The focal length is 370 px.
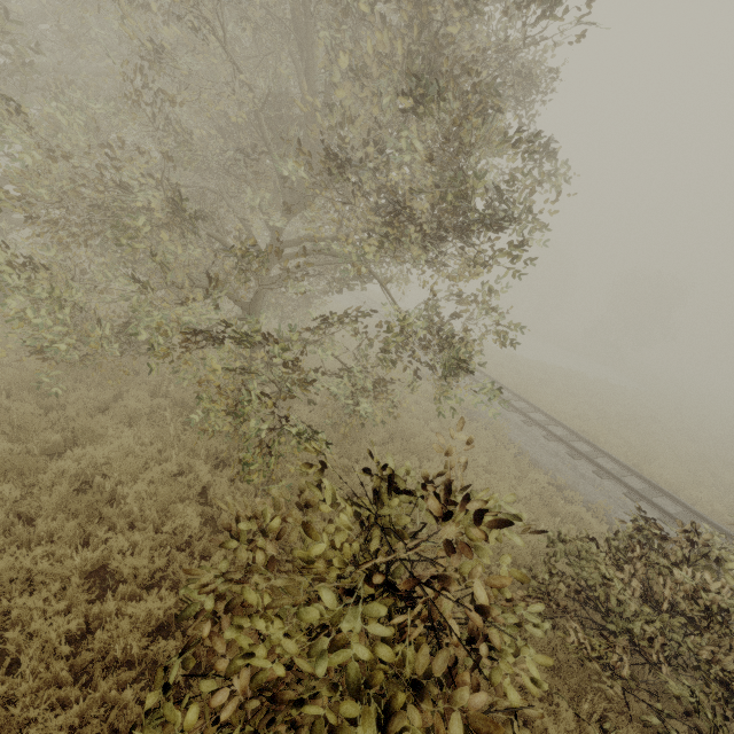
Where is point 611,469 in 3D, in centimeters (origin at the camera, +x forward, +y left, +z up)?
(1243, -829, -348)

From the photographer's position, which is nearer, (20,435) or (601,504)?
(20,435)

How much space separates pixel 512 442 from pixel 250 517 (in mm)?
10668

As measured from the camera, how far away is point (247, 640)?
234cm

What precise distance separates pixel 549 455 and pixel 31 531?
13.0 meters

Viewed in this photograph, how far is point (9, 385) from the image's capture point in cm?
740

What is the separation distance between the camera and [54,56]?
9.66 meters

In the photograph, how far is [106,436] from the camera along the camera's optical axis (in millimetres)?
7090

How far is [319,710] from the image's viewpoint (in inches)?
83.1

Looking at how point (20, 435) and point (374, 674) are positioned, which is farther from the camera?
point (20, 435)

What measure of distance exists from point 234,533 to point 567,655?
579 cm

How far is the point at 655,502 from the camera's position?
35.2ft

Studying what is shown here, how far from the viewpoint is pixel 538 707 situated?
4.88 meters

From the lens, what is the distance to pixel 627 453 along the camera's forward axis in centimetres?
1462

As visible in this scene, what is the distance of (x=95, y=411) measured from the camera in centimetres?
793

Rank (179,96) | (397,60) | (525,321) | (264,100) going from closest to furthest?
1. (397,60)
2. (264,100)
3. (179,96)
4. (525,321)

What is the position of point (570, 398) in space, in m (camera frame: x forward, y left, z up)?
(20.52, -11.38, -1.76)

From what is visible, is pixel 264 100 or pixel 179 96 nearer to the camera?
pixel 264 100

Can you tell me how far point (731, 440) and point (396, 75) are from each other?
107 feet

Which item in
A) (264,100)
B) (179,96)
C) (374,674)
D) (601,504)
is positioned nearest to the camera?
(374,674)
